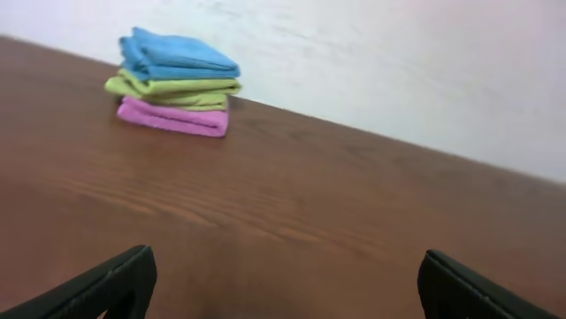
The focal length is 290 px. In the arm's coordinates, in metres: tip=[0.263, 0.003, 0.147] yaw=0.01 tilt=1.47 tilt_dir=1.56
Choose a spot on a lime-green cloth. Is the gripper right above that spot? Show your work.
Lime-green cloth: at (193, 94)
Where the gripper would land: below the image
Error right in the image ≈ -0.120 m
Error up in the image ≈ 0.367 m
Image right, in the arm's axes = (cos(yaw), sin(yaw)) = (cos(0.01), sin(0.01)) = (1.000, 0.010)
Image up, in the arm's axes = (-sin(yaw), cos(yaw)) = (-0.010, 1.000)
Move = error right × image right + error up × image up = -0.120 × (1.000, 0.010) + 0.367 × (-0.010, 1.000) = (-0.124, 0.366) m
New position = tip + move = (0.263, 0.003) + (-0.124, 0.366) = (0.139, 0.369) m
Length of the move = √((-0.124)² + 0.366²) = 0.386 m
Lined up (within 0.02 m)? 0.386 ≥ 0.02, so no
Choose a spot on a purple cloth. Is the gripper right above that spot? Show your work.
Purple cloth: at (165, 118)
Where the gripper would land: below the image
Error right in the image ≈ -0.148 m
Error up in the image ≈ 0.331 m
Image right, in the arm's axes = (cos(yaw), sin(yaw)) = (cos(0.01), sin(0.01)) = (1.000, 0.010)
Image up, in the arm's axes = (-sin(yaw), cos(yaw)) = (-0.010, 1.000)
Move = error right × image right + error up × image up = -0.148 × (1.000, 0.010) + 0.331 × (-0.010, 1.000) = (-0.151, 0.330) m
New position = tip + move = (0.263, 0.003) + (-0.151, 0.330) = (0.112, 0.333) m
Length of the move = √((-0.151)² + 0.330²) = 0.363 m
Lined up (within 0.02 m)? 0.363 ≥ 0.02, so no
